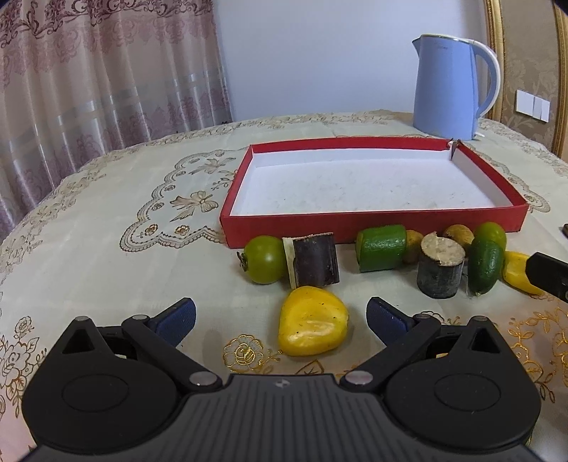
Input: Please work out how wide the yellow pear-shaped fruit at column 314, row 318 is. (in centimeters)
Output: 3.9 cm.
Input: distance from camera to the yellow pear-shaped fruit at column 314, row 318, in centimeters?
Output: 14.5 cm.
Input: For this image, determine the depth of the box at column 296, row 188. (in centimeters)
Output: 31.0 cm.
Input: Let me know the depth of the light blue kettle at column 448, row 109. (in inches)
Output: 17.0 in.
